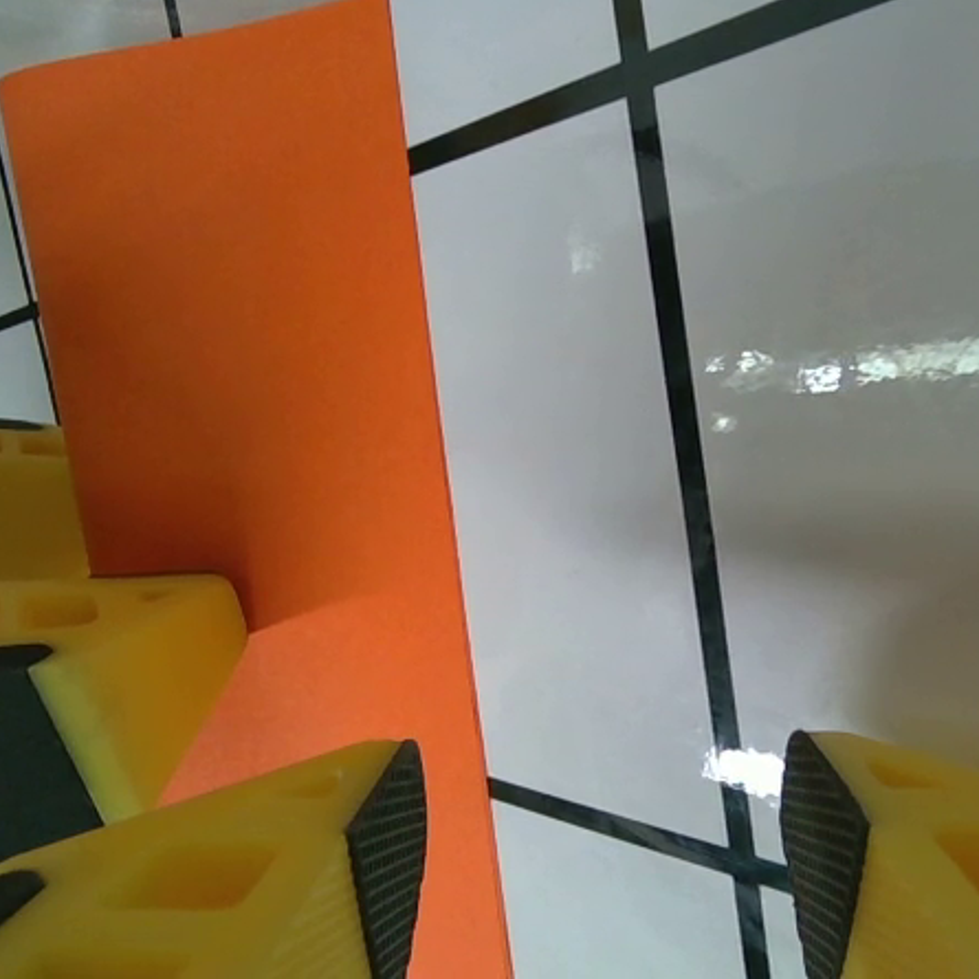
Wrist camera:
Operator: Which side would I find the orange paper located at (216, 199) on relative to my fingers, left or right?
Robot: Left.
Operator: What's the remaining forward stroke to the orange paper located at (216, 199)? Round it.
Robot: 3 in.
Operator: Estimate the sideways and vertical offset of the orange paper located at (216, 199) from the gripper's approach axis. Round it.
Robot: 3 in to the left; 2 in up.
